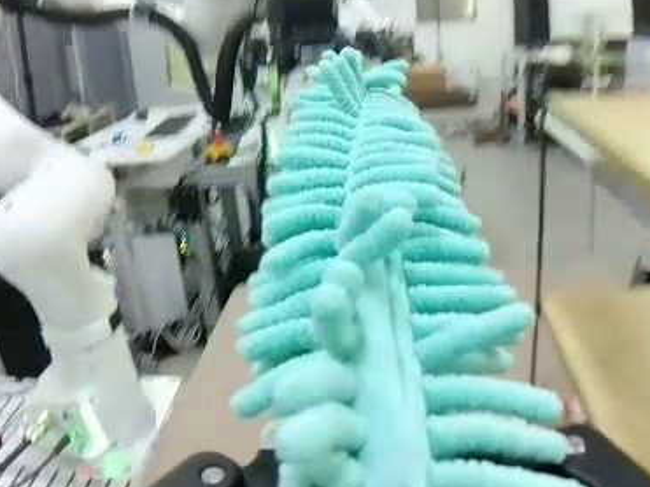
measured distance the surface at (125,191) to the surface at (56,289) (m): 1.83
viewer distance to the surface at (109,186) (m): 0.83
estimated depth of the surface at (636,2) (m): 5.45
the surface at (573,228) z distance from camera (m): 3.27
which farther the surface at (139,170) vs the surface at (598,395): surface at (139,170)
depth reading for the surface at (125,191) (m): 2.48
point-to-point distance the surface at (139,170)–the surface at (598,395) (m): 2.18
